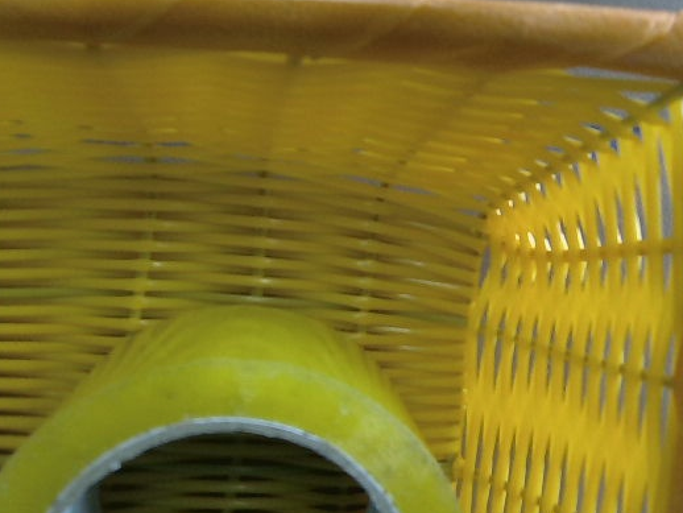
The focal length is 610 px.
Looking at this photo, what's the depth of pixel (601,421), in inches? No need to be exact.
6 in.
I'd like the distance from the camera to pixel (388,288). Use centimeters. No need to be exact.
17 cm.
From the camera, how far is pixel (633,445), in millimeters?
138 mm.
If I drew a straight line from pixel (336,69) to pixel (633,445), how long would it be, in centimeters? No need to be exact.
10 cm.
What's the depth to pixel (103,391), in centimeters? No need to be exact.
12 cm.
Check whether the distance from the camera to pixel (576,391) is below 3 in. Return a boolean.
False
